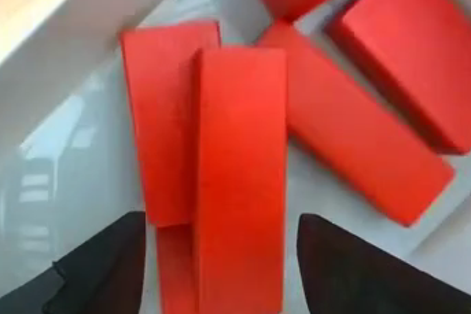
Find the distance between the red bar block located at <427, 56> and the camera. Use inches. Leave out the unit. 5.7
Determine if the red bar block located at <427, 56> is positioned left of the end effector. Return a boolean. false
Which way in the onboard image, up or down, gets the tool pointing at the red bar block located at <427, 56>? up
